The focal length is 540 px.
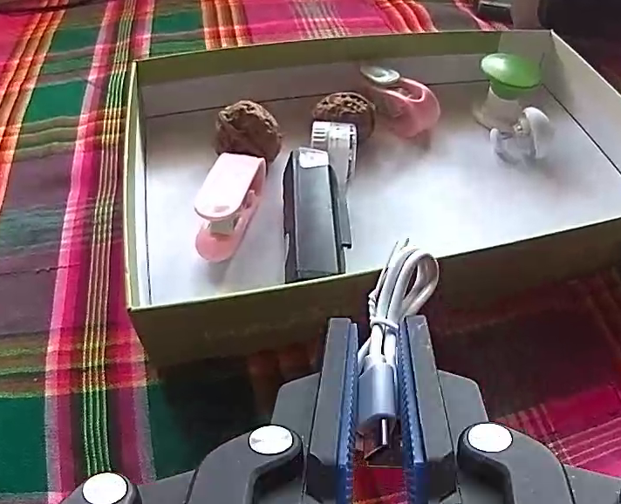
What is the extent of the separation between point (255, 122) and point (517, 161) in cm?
13.3

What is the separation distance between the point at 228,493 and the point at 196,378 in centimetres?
11.4

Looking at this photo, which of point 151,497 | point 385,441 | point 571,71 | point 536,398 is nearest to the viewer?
point 151,497

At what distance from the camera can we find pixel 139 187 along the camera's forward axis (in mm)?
219

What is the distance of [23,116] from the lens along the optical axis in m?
0.272

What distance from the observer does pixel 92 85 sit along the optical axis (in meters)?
0.292

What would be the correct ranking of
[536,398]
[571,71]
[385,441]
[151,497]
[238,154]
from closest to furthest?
[151,497] < [385,441] < [536,398] < [238,154] < [571,71]

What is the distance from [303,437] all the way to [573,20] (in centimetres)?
34.4

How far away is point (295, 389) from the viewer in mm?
98

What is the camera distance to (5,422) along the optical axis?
0.165m

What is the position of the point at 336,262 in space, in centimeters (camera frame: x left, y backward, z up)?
(-0.9, -18.0, -0.3)

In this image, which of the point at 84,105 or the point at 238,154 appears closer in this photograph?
the point at 238,154

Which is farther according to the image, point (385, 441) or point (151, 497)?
point (385, 441)

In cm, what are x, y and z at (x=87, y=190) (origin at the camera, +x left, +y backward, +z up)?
(10.6, -23.9, 2.7)

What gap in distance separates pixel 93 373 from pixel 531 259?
0.164 meters

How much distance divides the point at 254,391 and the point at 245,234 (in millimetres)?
68

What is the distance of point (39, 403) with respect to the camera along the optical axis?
17.1 cm

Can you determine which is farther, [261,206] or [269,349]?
[261,206]

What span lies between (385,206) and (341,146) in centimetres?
3.3

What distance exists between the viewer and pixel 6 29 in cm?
34.8

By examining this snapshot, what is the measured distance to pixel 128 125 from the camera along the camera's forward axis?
0.210 metres

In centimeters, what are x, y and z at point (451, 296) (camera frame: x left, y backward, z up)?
(-5.0, -18.8, -1.7)

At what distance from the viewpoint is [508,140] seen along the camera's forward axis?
25.9 cm
